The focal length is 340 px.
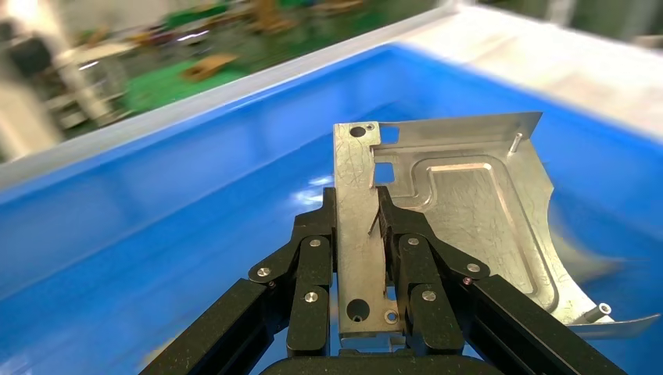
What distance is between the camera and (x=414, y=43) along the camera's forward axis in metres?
0.619

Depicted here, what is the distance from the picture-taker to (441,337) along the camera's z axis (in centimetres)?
8.4

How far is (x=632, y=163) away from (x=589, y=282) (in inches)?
4.18

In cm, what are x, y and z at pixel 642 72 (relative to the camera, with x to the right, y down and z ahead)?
(43.8, -16.9, 47.7)

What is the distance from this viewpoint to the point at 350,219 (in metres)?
0.155

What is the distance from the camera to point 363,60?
15.14 inches

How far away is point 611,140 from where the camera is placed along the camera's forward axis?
0.279 meters

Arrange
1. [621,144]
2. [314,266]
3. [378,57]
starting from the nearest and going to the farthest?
[314,266]
[621,144]
[378,57]

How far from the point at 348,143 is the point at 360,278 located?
7.7 cm

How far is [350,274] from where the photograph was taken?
0.139 meters

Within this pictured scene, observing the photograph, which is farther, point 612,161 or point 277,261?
point 612,161

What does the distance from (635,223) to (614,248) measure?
0.122 feet

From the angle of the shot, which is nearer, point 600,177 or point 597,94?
point 600,177

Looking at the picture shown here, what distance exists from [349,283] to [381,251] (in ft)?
0.066

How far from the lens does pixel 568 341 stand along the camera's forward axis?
81 mm

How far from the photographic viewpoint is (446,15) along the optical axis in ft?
2.327

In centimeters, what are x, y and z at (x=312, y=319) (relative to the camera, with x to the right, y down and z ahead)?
(-0.5, 3.4, 9.0)

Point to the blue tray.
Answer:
[155,233]
